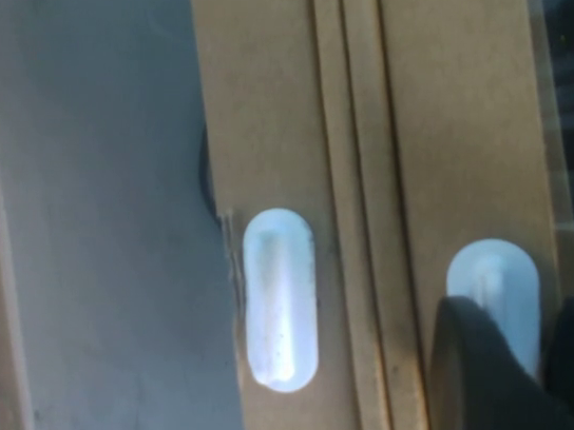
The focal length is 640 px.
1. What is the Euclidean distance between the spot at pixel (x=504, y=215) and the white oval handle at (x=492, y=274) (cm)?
1.1
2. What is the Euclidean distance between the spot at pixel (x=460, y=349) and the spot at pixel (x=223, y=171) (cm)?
5.9
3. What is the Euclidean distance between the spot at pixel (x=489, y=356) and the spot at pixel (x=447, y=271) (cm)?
2.6
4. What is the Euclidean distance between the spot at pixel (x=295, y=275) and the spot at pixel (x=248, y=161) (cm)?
2.5
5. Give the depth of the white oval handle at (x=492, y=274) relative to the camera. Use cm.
11.1
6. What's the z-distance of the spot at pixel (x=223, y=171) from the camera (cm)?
12.9
